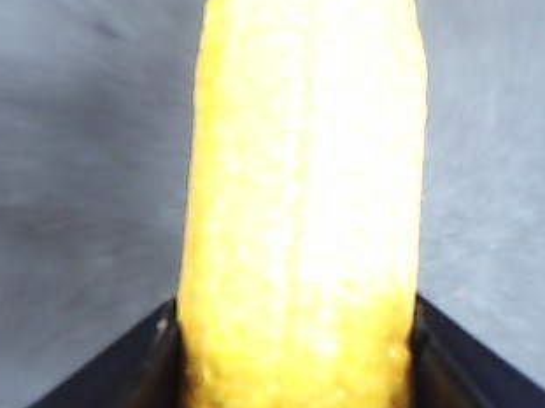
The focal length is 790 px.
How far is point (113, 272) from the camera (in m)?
0.26
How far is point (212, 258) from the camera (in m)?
0.11
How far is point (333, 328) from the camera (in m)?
0.10
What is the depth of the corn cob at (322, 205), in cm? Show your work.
True size ≈ 3.4 cm
Opposite edges: (187, 205), (419, 206)
Size in the image = √((419 - 187)² + (206 - 205)²) = 232 px
Distance = focal length · true size / size in the image = 790 · 3.4 / 232 = 11.6 cm
